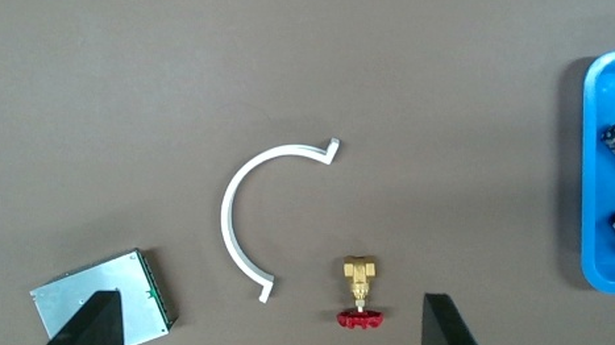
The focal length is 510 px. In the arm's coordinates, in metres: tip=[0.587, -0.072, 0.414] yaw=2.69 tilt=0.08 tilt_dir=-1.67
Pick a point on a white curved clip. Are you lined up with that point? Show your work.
White curved clip: pixel (316, 154)
Where the gripper would land: (306, 176)
Error right in the image ≈ 0.013 m
Error up in the image ≈ 0.026 m
Image right, in the arm's axes = (cos(yaw), sin(yaw)) = (cos(2.69), sin(2.69)) = (-0.900, 0.436)
Image up, in the arm's axes = (-sin(yaw), cos(yaw)) = (-0.436, -0.900)
Move = error right × image right + error up × image up = 0.013 × (-0.900, 0.436) + 0.026 × (-0.436, -0.900) = (-0.023, -0.018) m
Goal = tip + move = (0.587, -0.072) + (-0.023, -0.018) = (0.564, -0.090) m
Distance to move = √((-0.023)² + (-0.018)²) = 0.029 m
Lined up (within 0.02 m)? 0.029 ≥ 0.02, so no
